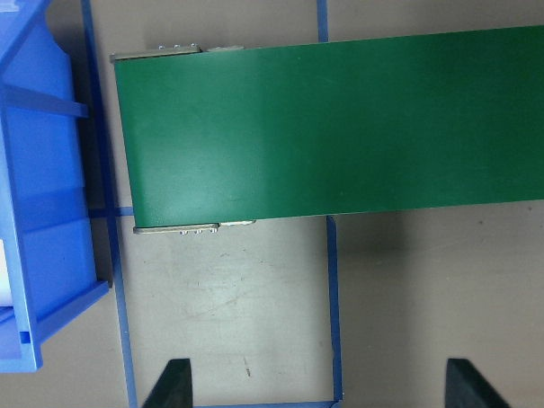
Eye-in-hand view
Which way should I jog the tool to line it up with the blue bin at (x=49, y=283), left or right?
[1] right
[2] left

2

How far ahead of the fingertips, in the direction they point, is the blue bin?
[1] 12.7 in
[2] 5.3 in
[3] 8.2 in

3

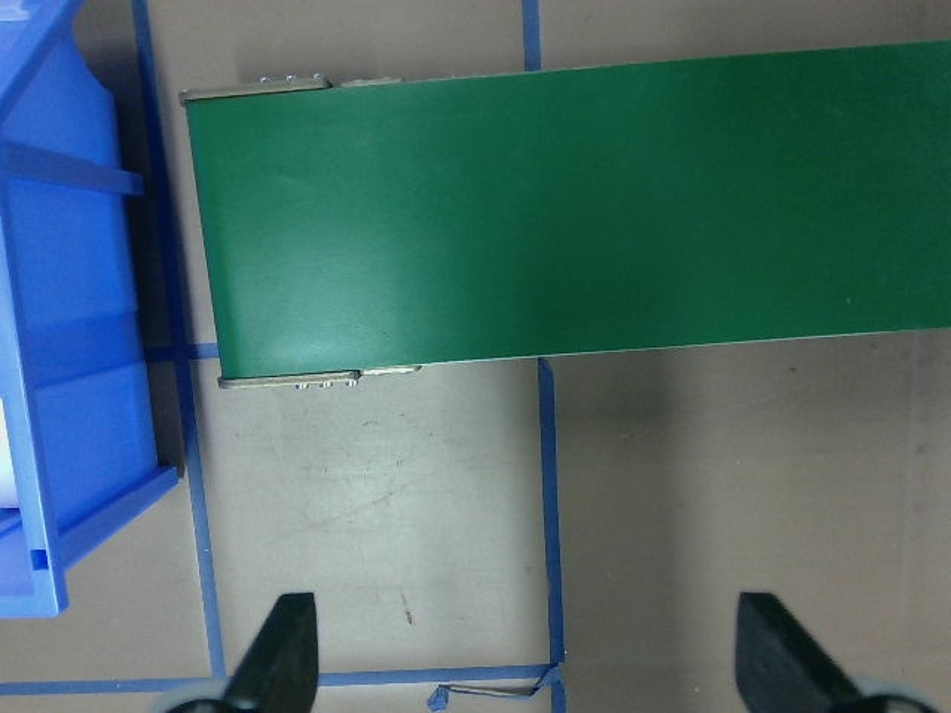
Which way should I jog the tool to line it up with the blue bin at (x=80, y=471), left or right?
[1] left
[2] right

1

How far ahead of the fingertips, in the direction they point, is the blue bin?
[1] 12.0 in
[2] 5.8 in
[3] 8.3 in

3

